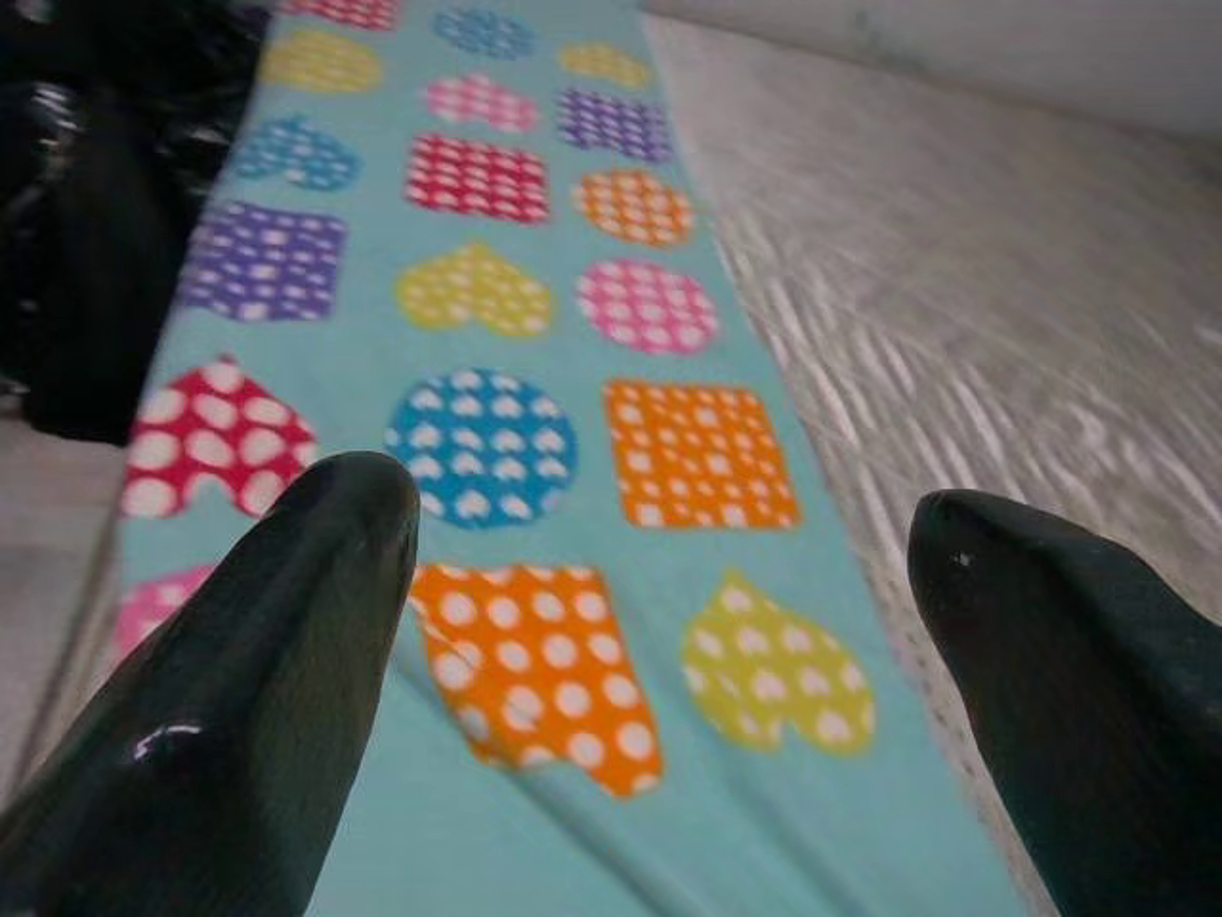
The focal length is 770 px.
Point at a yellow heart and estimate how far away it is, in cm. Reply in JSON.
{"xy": [766, 669], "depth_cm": 46.0}
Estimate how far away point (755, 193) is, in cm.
86.6
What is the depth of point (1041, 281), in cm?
90.4
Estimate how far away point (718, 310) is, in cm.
69.5
